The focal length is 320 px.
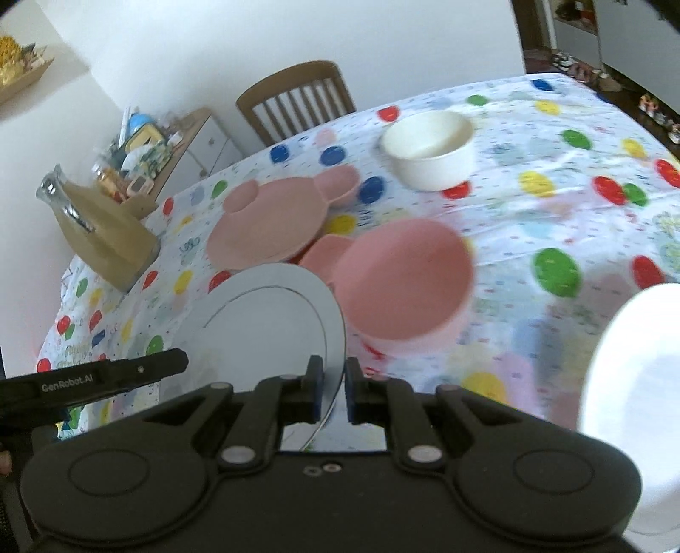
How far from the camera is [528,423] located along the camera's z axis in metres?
0.060

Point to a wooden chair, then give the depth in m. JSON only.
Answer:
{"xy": [298, 100], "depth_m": 1.087}

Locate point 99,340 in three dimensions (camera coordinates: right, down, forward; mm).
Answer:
(-448, 98, 479)

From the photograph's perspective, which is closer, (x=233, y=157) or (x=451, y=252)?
(x=451, y=252)

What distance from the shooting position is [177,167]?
0.853 metres

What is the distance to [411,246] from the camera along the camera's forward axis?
0.259m

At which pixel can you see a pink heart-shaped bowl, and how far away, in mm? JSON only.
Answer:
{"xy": [325, 255], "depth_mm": 332}

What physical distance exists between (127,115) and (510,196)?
1350 mm

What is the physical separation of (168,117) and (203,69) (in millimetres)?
252

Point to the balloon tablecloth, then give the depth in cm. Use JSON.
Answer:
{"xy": [574, 179], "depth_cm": 26.8}

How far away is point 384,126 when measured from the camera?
0.470m

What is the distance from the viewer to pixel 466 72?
952 millimetres

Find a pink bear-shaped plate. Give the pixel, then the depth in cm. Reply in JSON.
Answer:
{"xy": [272, 223], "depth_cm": 43.2}

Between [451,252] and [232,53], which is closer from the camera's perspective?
[451,252]

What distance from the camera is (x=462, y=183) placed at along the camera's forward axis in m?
0.333

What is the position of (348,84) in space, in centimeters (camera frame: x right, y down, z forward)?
(5.9, -78.9, 103.5)

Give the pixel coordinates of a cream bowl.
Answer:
(429, 149)

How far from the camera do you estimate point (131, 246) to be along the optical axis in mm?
513

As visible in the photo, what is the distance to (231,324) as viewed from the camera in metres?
0.199

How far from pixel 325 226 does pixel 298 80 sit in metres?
0.891

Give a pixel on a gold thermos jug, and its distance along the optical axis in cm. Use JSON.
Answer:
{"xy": [102, 232], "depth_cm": 45.7}

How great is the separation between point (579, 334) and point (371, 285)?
18.3 centimetres
